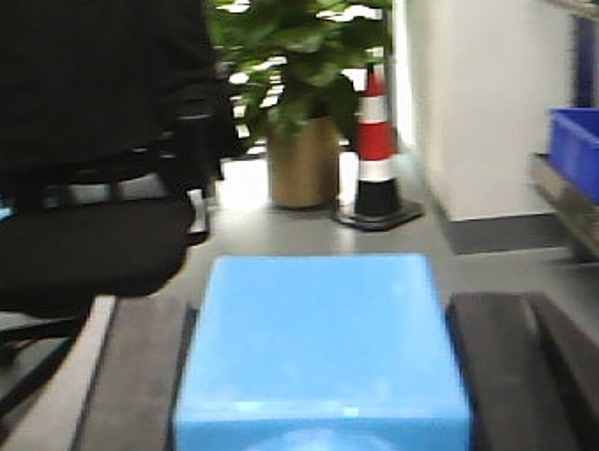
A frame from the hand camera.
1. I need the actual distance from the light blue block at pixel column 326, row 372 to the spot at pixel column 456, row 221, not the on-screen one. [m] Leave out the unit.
2.50
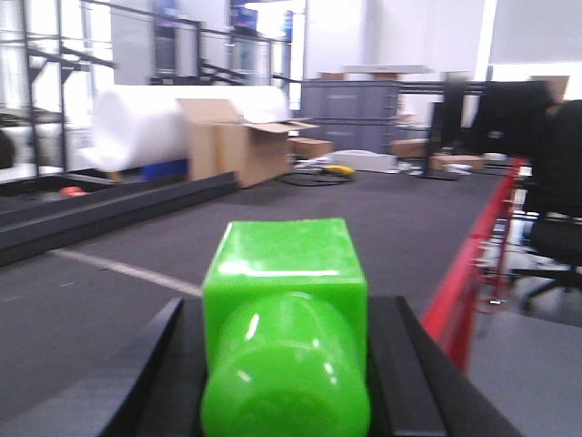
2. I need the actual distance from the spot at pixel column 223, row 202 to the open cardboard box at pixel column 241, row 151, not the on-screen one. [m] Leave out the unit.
0.36
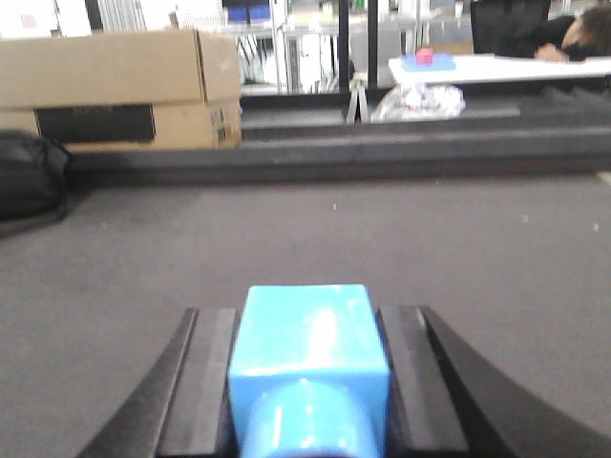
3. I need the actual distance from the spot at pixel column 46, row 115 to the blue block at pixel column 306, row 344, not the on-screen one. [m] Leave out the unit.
1.01
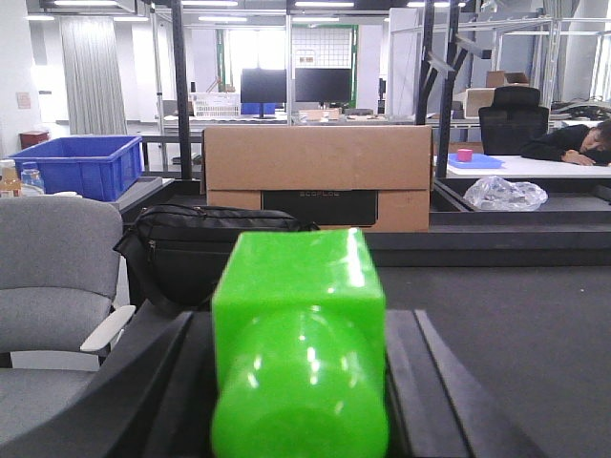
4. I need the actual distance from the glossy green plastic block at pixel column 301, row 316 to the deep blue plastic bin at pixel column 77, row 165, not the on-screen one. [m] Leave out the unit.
1.55
